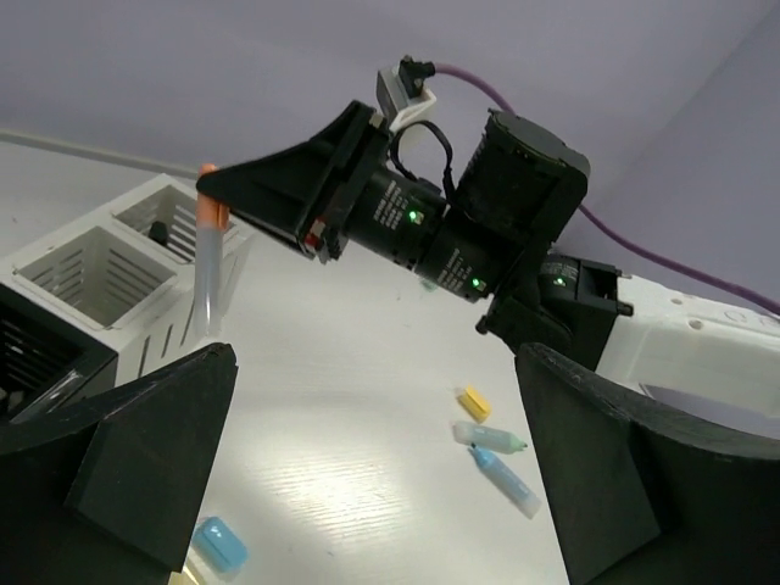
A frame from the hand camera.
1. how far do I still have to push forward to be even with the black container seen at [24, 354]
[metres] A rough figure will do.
0.10 m
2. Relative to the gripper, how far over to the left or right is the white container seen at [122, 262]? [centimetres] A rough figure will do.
left 22 cm
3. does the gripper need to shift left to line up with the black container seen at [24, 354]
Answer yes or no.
yes
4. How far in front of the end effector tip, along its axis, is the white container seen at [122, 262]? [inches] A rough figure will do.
7 in
